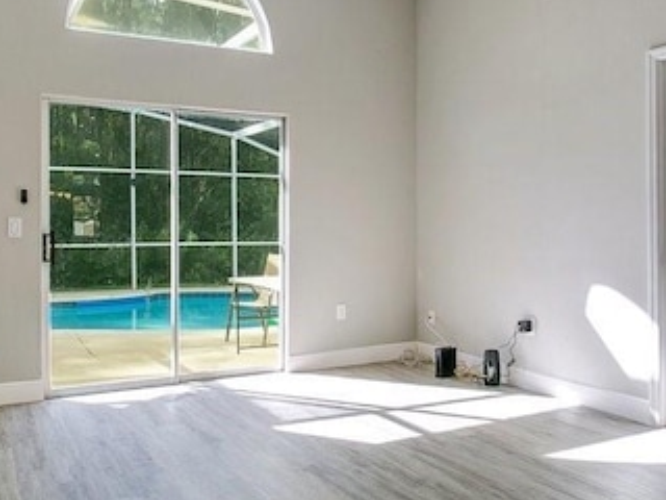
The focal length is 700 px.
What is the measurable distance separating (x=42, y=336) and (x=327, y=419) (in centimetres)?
208

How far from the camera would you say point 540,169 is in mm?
5089

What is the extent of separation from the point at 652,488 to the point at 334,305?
10.1 feet

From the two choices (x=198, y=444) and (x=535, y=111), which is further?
(x=535, y=111)

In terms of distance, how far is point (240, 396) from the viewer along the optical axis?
5020 millimetres

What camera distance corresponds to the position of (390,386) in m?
5.36

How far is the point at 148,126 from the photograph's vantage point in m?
5.19

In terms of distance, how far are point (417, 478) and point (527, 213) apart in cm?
245

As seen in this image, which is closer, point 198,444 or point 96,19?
point 198,444

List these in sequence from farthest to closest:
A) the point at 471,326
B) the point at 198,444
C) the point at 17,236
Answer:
the point at 471,326 → the point at 17,236 → the point at 198,444

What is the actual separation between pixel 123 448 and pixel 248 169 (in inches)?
101

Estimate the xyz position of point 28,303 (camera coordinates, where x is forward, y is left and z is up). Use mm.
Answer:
(4766, 2122, -366)

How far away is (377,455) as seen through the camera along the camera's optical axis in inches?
149

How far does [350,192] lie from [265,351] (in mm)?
1543

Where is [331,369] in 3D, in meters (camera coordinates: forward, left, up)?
(5.93, 0.02, -1.00)

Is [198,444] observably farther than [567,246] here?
No

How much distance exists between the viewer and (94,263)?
504 cm

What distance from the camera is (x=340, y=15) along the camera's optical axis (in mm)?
5922

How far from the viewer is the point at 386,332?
20.7ft

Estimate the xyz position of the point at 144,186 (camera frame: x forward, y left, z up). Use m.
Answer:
(5.19, 1.43, 0.48)

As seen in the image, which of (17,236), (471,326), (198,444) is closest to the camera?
(198,444)

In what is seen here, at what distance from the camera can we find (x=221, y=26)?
5.44 m

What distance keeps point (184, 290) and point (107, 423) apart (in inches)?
52.5
